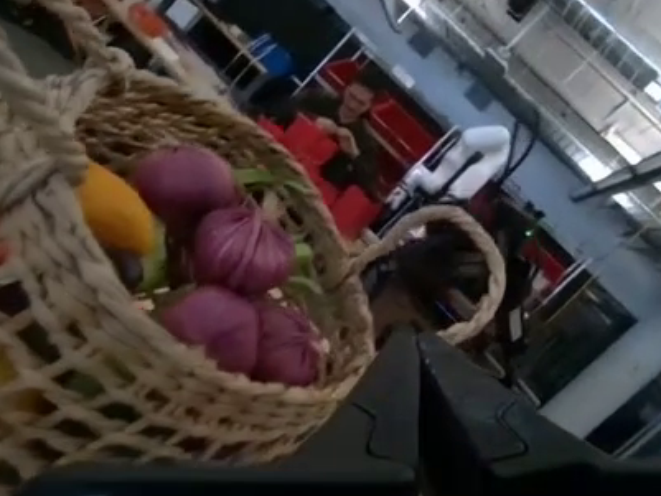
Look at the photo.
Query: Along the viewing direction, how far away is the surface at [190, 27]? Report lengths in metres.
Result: 4.96 meters
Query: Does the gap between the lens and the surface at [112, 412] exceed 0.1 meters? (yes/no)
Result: yes
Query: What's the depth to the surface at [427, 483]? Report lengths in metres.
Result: 0.09 meters
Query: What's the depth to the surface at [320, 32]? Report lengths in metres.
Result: 5.24 meters
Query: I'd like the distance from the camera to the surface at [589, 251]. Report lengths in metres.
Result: 5.08 meters
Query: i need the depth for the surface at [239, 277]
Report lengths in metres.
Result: 0.26 meters
